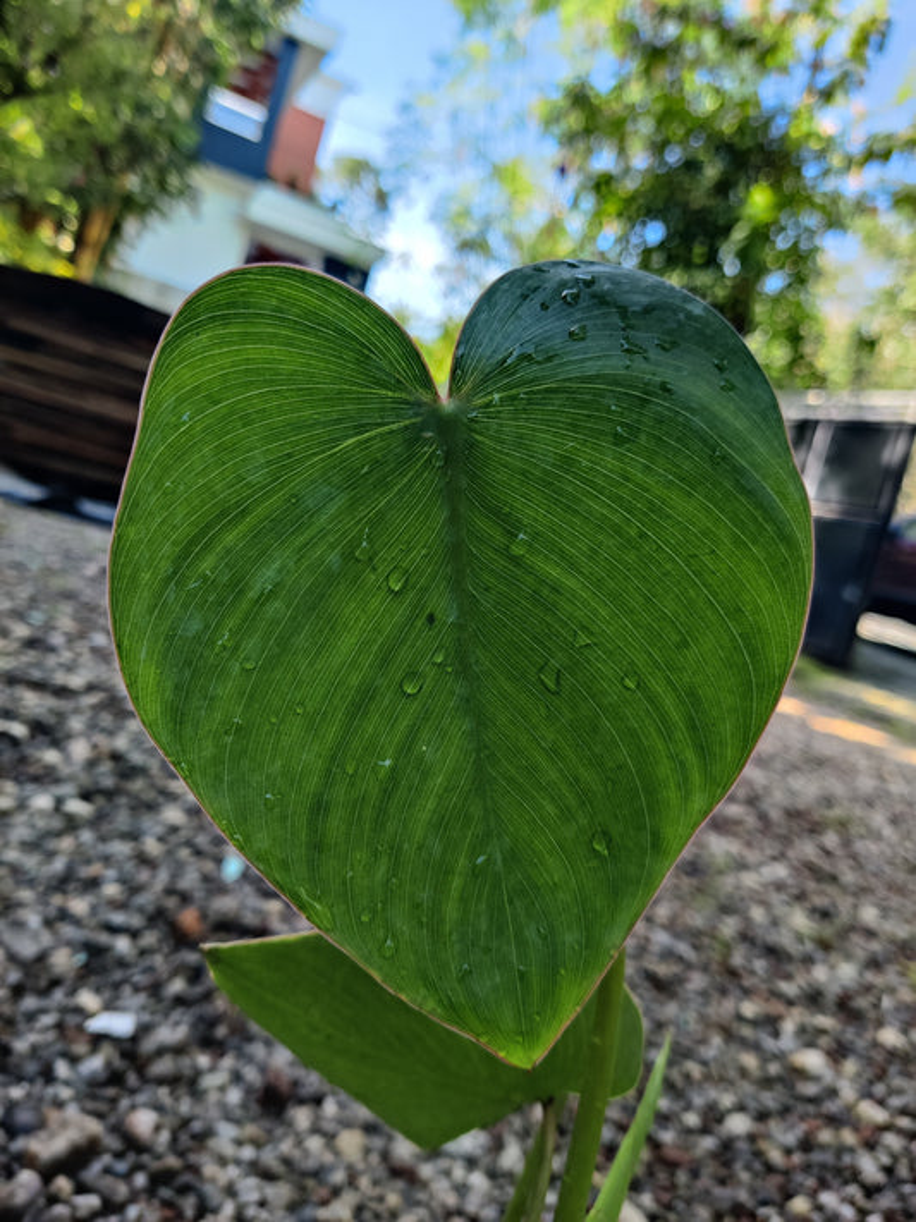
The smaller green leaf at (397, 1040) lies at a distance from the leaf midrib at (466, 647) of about eighteen centimetres.
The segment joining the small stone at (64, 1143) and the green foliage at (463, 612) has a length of thirty-nine centimetres.
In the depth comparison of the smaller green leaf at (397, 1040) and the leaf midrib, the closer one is the leaf midrib.
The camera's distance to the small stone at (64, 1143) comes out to fifty-five centimetres.
